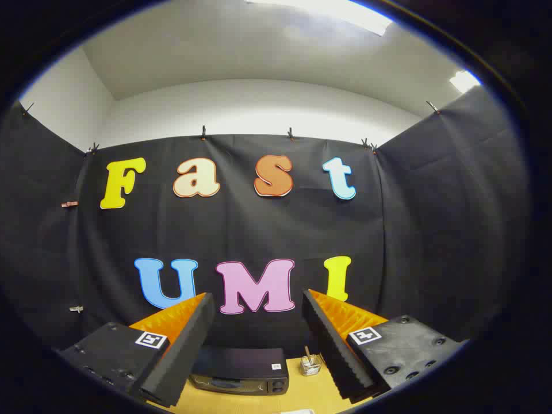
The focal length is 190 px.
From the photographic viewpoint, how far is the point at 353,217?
0.881 m

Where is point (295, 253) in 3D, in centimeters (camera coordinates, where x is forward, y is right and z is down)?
(79.1, 8.7, 23.2)

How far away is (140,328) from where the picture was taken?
0.059 meters

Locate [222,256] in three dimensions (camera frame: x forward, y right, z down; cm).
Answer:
(73.3, -22.4, 23.8)

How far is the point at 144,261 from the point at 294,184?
0.825m

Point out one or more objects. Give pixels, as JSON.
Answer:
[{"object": "counter", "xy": [311, 394]}, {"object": "small clear glass jar", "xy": [310, 364]}]

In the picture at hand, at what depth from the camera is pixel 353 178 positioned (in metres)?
0.935

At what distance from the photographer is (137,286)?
610mm

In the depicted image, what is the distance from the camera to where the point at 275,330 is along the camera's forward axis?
2.246 ft

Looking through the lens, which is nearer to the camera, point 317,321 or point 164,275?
point 317,321

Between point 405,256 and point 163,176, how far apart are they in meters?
1.374

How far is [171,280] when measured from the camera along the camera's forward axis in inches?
25.98

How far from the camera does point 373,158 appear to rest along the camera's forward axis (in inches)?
39.56

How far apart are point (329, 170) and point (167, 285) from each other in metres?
1.011

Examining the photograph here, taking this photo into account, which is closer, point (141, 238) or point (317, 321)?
point (317, 321)

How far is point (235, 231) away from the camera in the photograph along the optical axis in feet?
2.517

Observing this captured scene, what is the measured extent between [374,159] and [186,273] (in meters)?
1.244

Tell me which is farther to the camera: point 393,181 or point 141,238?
point 393,181
